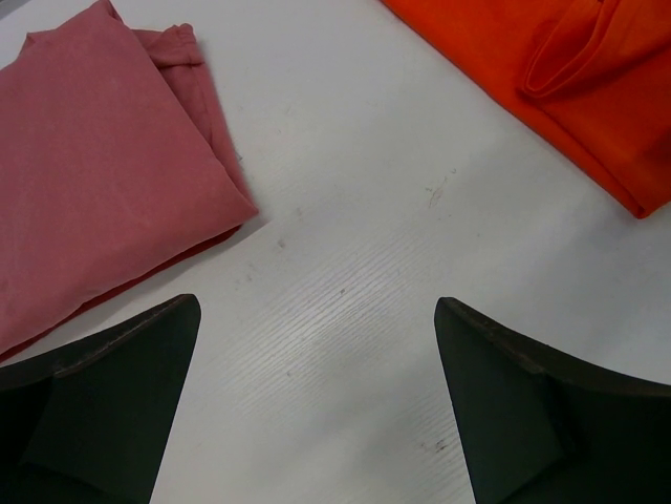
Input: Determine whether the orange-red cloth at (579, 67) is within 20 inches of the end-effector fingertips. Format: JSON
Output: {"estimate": true}
